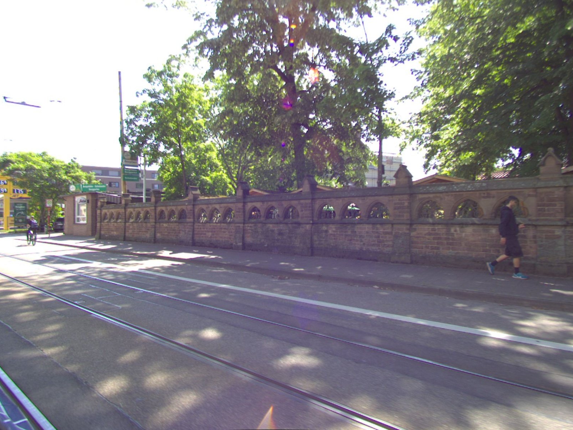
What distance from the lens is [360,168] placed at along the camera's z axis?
71.7 feet

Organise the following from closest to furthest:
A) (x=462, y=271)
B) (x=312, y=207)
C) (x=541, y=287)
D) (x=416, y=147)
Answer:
1. (x=541, y=287)
2. (x=462, y=271)
3. (x=312, y=207)
4. (x=416, y=147)

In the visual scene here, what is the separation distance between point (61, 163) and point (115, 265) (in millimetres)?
35079

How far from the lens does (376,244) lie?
11194 mm

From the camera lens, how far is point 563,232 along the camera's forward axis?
8.28 meters

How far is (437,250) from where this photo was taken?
10051 millimetres

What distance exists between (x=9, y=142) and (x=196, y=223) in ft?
37.8

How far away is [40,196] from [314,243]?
117ft

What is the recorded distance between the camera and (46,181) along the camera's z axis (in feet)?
120

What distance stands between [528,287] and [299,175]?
1135cm

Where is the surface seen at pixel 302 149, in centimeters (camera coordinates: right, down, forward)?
(77, -317, 1792)

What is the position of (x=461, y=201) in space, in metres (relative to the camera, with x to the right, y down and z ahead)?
(4.68, -0.35, 9.73)

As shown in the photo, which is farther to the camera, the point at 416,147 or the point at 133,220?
the point at 416,147

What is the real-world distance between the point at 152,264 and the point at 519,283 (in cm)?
1103

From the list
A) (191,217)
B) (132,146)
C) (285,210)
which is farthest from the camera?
(132,146)

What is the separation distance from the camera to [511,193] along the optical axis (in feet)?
29.4

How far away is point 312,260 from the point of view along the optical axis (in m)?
12.2

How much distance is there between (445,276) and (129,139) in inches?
689

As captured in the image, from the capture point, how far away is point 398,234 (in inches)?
419

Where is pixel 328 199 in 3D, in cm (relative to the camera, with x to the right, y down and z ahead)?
(143, -52, 1235)

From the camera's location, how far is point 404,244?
10497 mm

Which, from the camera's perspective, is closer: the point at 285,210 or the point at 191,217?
the point at 285,210
